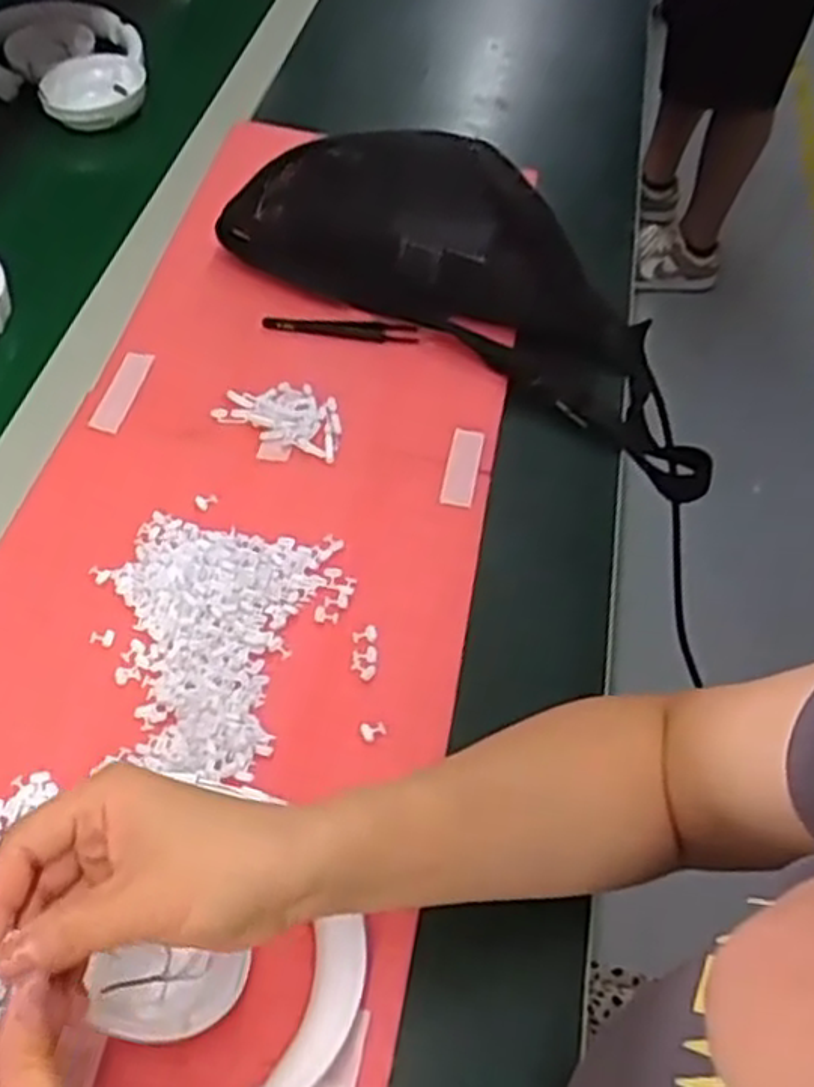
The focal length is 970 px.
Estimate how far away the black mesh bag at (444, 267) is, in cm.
71.9
